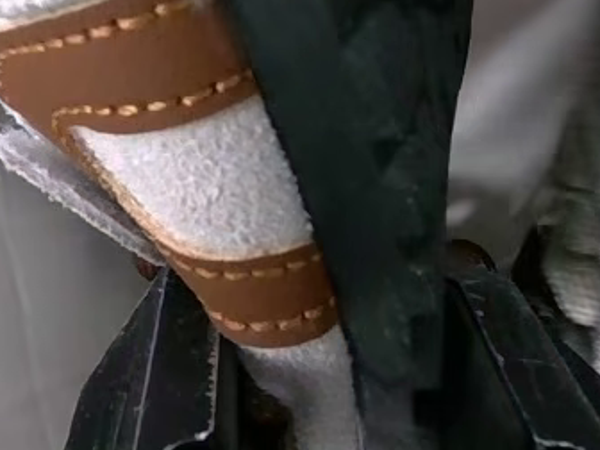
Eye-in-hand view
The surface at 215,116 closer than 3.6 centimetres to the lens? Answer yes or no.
no
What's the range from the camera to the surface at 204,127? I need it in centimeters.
5.6 centimetres or so.
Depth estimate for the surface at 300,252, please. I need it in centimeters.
Around 6.1 centimetres.
